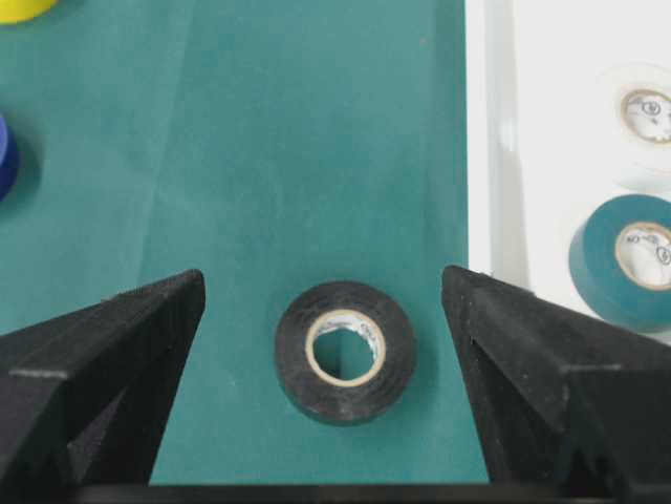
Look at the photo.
Prompt: What's the as-the-crow-flies distance from the black tape roll seen at column 344, row 351 to the surface at column 495, row 108, in centimeters? Just the number.
Response: 16.9

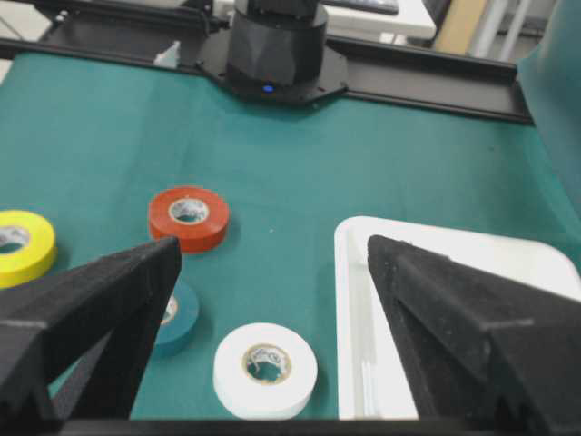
Prompt: What's the as-the-crow-flies distance from the white roll seen at column 266, row 370 to the case seen at column 350, row 318, in centimeters? Just the number.
Response: 7.2

